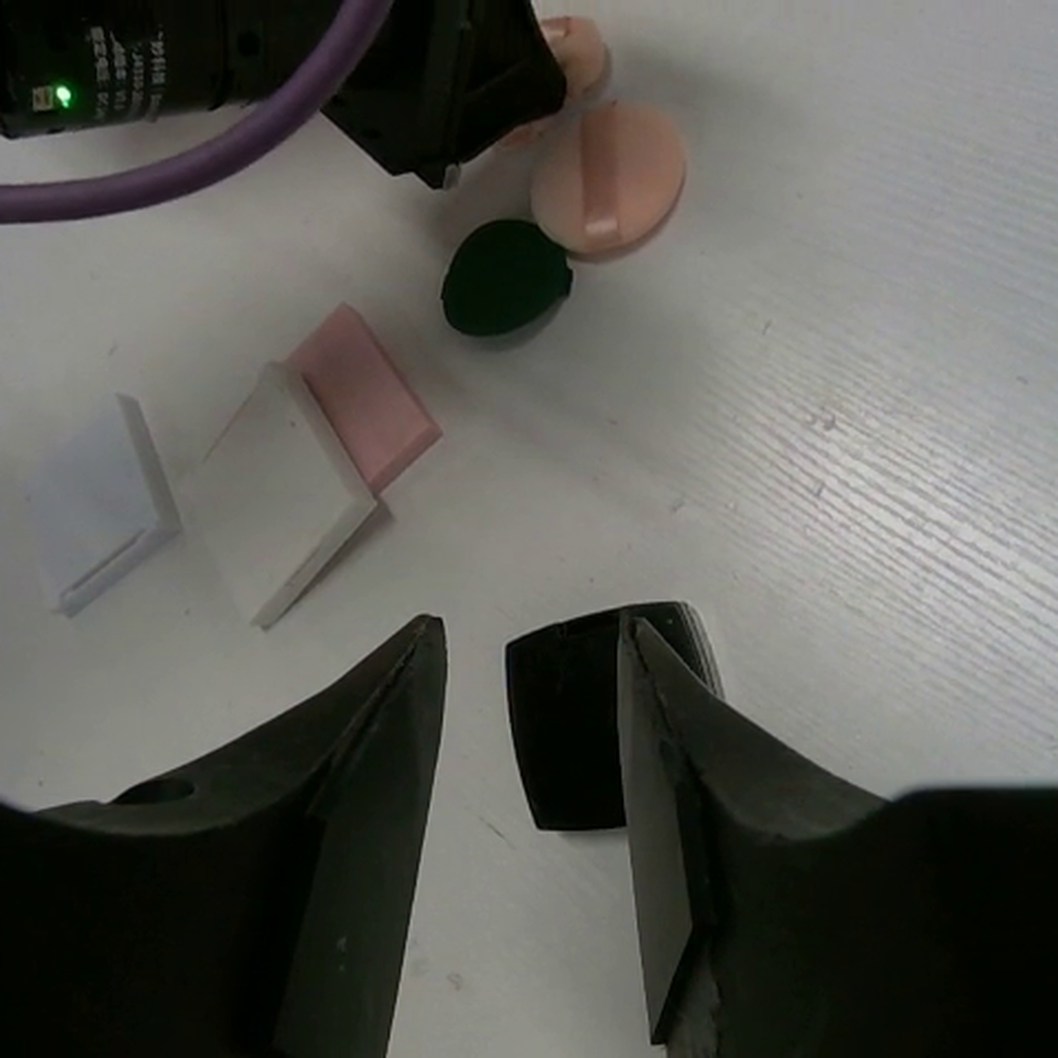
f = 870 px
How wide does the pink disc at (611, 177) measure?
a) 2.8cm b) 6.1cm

b

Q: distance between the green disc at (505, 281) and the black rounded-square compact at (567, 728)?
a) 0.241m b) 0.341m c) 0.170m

c

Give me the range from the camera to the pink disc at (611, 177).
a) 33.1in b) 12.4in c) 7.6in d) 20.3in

b

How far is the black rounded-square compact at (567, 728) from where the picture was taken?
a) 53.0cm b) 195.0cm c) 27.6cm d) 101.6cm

c

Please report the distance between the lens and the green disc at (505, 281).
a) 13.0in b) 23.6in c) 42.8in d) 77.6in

a

